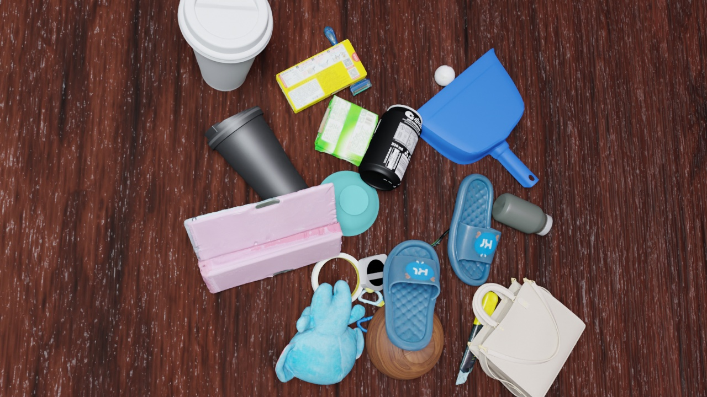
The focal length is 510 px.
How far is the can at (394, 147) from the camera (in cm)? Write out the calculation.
Edge pixels: (410, 107), (374, 187)
Actual size across the view ~ 16.1 cm
Size in the image = sqrt((410 - 374)**2 + (187 - 107)**2) = 88 px
Depth = focal length * actual size / size in the image = 510 * 16.1 / 88 = 93.3 cm
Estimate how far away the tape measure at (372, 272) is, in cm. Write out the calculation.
Edge pixels: (374, 255), (374, 290)
Actual size across the view ~ 6.4 cm
Size in the image = 290 - 255 = 35 px
Depth = focal length * actual size / size in the image = 510 * 6.4 / 35 = 93.3 cm
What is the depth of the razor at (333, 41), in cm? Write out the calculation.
Edge pixels: (330, 26), (360, 93)
Actual size across the view ~ 13.9 cm
Size in the image = sqrt((360 - 330)**2 + (93 - 26)**2) = 73 px
Depth = focal length * actual size / size in the image = 510 * 13.9 / 73 = 97.1 cm
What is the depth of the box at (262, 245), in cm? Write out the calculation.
Edge pixels: (196, 257), (336, 217)
Actual size across the view ~ 23.2 cm
Size in the image = sqrt((336 - 196)**2 + (257 - 217)**2) = 146 px
Depth = focal length * actual size / size in the image = 510 * 23.2 / 146 = 81.0 cm
